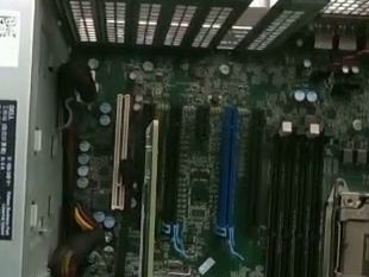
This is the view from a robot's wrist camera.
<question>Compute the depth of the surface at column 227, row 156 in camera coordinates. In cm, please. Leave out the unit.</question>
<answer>36.0</answer>
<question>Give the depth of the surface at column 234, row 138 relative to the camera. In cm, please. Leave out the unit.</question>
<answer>35.9</answer>
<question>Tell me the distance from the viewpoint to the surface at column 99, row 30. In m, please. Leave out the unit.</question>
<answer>0.322</answer>
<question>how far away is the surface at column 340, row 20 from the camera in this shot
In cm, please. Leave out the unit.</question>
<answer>35.7</answer>
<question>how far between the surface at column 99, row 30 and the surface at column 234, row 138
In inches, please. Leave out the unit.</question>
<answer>4.9</answer>
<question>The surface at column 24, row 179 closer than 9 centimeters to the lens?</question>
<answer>No</answer>
